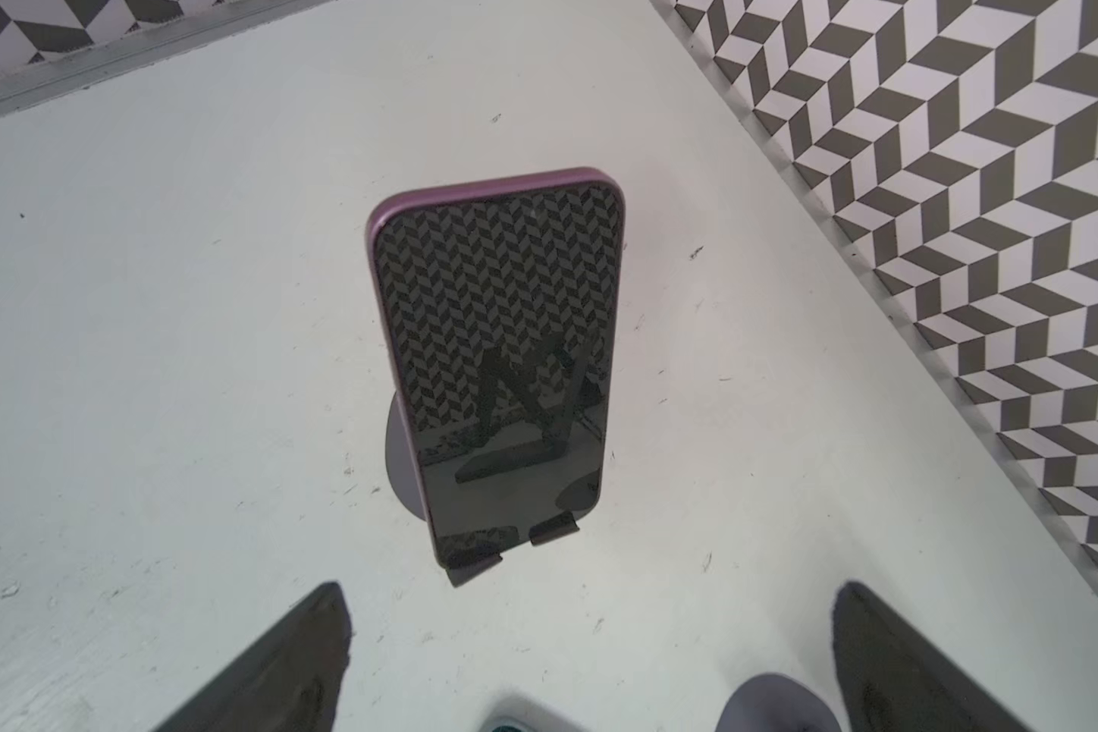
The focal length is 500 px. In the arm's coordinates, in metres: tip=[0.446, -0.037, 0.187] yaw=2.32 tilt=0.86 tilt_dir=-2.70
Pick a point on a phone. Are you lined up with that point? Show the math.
Phone: pixel (494, 365)
Where the gripper would land if it went straight down: (473, 559)
Gap right in the image ≈ -0.007 m (as if seen from straight overhead; perspective puts the point's pixel right of the landing spot)
Gap up in the image ≈ 0.057 m
Image right, in the arm's axes = (cos(yaw), sin(yaw)) = (cos(2.32), sin(2.32)) = (-0.681, 0.732)
Image up, in the arm's axes = (-sin(yaw), cos(yaw)) = (-0.732, -0.681)
Move = gap right · image right + gap up · image up = -0.007 · (-0.681, 0.732) + 0.057 · (-0.732, -0.681) = (-0.037, -0.044) m
Goal = tip + move = (0.446, -0.037) + (-0.037, -0.044) = (0.409, -0.081) m
Length of the move = √((-0.037)² + (-0.044)²) = 0.057 m
Lined up (within 0.02 m)? 0.057 ≥ 0.02, so no
